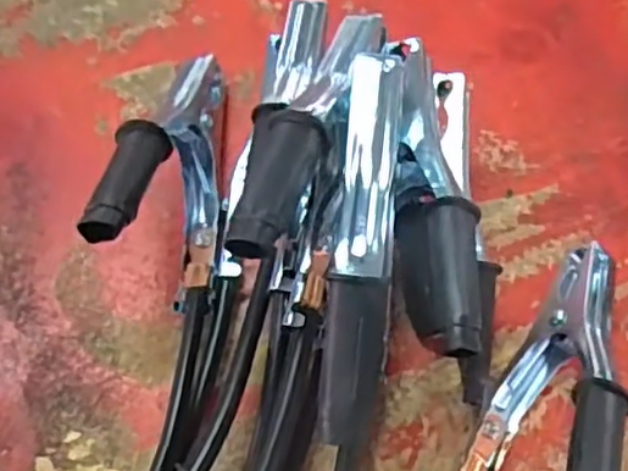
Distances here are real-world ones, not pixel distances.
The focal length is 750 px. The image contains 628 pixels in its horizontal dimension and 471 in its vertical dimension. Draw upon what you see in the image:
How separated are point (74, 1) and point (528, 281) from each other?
0.972 ft

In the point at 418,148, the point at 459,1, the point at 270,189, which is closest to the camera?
the point at 270,189

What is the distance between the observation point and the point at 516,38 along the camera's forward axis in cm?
43.5

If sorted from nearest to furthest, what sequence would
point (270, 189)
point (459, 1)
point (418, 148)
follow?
point (270, 189) < point (418, 148) < point (459, 1)

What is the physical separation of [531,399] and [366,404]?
11.3cm

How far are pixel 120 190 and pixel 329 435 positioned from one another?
0.129 metres

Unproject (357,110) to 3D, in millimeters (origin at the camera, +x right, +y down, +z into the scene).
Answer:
(17, -47, 294)

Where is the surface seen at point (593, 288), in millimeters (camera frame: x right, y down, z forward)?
(124, 24, 326)

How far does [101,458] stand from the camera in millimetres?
328

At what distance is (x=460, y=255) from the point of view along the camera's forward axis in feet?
0.915

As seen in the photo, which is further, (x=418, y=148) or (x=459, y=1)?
(x=459, y=1)

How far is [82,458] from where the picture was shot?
328 millimetres

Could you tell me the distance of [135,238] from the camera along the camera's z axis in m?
0.379

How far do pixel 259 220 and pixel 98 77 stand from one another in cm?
20.7

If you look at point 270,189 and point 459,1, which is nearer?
point 270,189

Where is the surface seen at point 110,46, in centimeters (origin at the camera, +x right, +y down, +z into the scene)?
(-11.1, -10.2, 43.2)

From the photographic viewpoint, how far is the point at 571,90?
0.417m

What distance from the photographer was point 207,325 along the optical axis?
1.118 ft

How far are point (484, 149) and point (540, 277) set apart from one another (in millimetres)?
78

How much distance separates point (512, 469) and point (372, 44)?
0.201 metres

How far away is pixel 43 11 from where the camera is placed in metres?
0.442

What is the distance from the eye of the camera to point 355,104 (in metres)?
0.294
